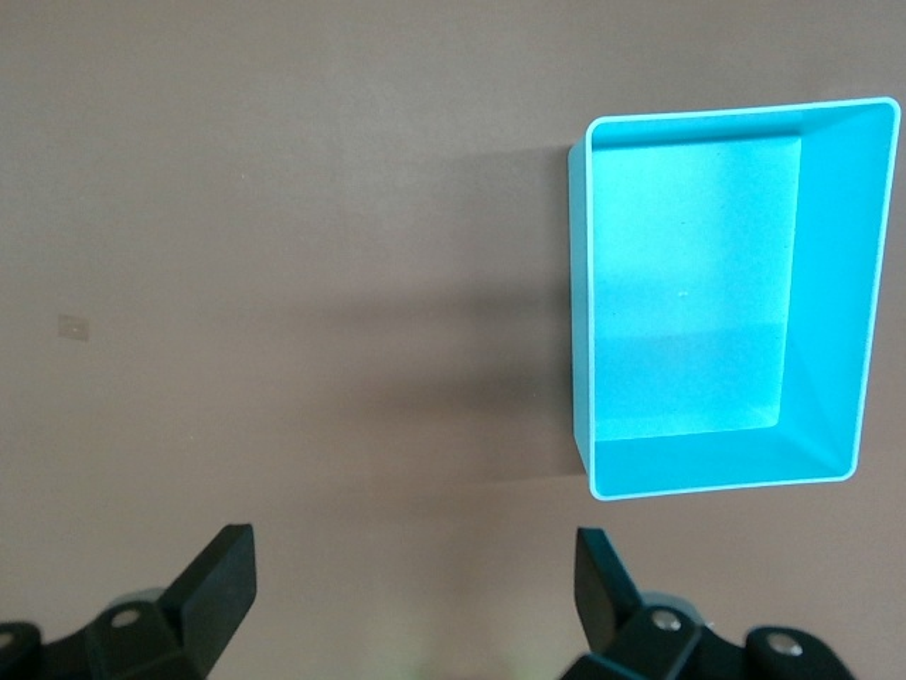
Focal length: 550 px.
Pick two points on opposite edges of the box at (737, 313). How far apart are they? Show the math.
Actual span ≈ 31.5 cm
Edges: (733, 110), (741, 486)
Span in pixels = √((741 - 733)² + (486 - 110)²) = 376 px
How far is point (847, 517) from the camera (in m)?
0.607
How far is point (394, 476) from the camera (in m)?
0.581
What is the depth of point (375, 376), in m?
0.554
